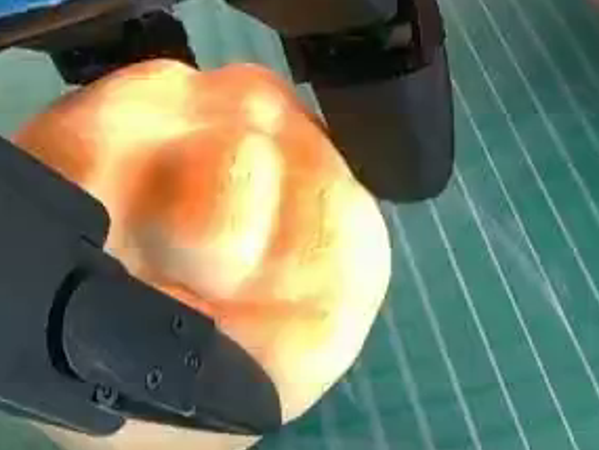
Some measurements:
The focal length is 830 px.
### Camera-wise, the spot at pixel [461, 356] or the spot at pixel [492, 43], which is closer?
the spot at pixel [461, 356]

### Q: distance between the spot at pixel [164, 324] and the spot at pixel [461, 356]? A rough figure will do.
0.11 m

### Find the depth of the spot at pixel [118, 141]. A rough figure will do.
0.12 m

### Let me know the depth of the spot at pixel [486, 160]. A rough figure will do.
0.23 m

